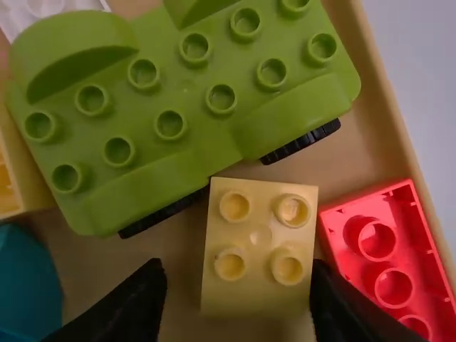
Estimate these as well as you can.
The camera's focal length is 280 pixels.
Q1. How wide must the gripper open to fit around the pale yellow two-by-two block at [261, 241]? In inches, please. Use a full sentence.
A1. The pale yellow two-by-two block at [261, 241] measures 1.2 inches across.

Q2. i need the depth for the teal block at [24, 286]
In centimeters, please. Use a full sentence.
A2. In camera coordinates, the teal block at [24, 286] has a depth of 8.5 centimeters.

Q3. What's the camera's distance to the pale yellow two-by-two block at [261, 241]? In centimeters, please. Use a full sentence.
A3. The distance from the camera to the pale yellow two-by-two block at [261, 241] is 8.1 centimeters.

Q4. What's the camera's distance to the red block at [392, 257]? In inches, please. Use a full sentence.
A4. The z-distance from the camera to the red block at [392, 257] is 3.5 inches.

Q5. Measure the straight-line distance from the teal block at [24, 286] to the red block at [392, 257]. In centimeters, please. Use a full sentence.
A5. Between the teal block at [24, 286] and the red block at [392, 257], the distance is 11.6 centimeters.

